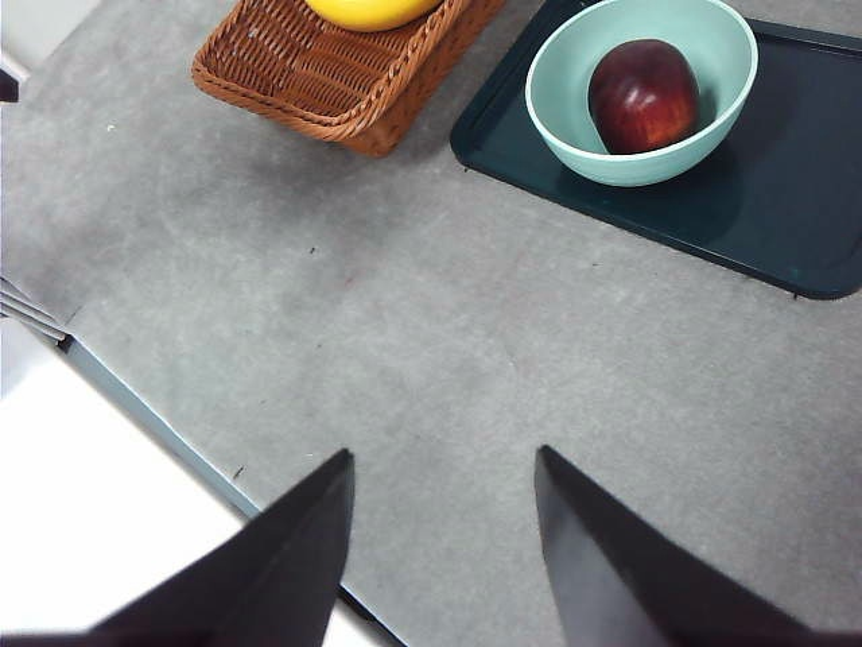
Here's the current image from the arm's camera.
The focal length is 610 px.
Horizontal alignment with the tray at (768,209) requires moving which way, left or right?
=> right
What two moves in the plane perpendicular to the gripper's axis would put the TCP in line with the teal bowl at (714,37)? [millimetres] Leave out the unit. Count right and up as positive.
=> [149, 97]
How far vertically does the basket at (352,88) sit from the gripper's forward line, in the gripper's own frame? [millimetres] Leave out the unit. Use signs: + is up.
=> 70
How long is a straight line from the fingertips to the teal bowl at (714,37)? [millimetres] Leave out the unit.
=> 318
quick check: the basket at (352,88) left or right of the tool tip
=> left
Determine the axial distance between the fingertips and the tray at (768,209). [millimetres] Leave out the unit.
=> 227
